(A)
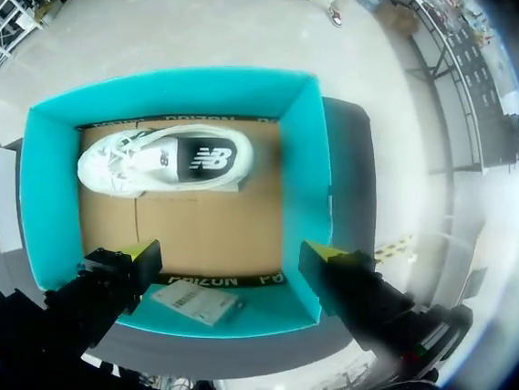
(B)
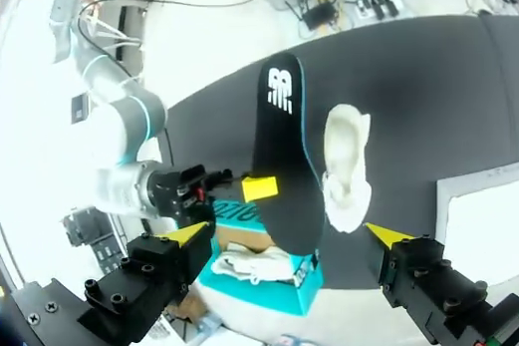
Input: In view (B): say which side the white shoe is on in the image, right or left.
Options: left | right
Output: right
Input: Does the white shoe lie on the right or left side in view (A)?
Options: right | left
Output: left
